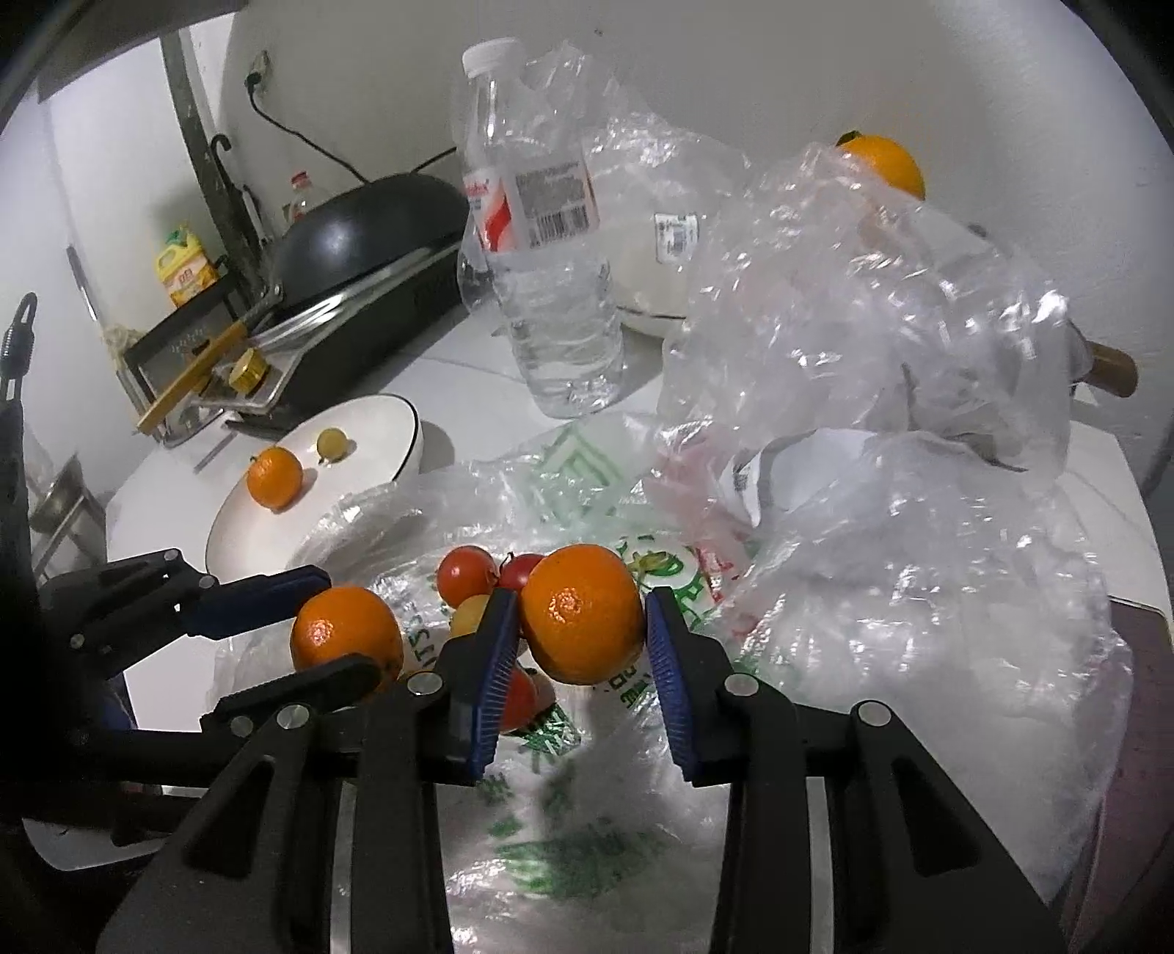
### If the arm adds an item to the right end of the row formed by the orange at column 580, row 597 and the small yellow-brown round fruit at column 332, row 445, which one does it go next to, the orange at column 580, row 597 or the small yellow-brown round fruit at column 332, row 445?
The orange.

### Suppose a hand passes sideways just in front of the lens, blocking the small yellow-brown round fruit at column 332, row 445 earlier than the orange at column 580, row 597. From which side, right or left, did it enter?
Left.

### Using a heat-style depth colormap where near is light and far is dark, would the orange at column 580, row 597 or the small yellow-brown round fruit at column 332, row 445 be the darker patch? Answer the orange at column 580, row 597 or the small yellow-brown round fruit at column 332, row 445.
The small yellow-brown round fruit.

### If the rule is 'grab the orange at column 580, row 597 unless it is farther from the camera than the small yellow-brown round fruit at column 332, row 445', should the orange at column 580, row 597 be grabbed?
Yes.

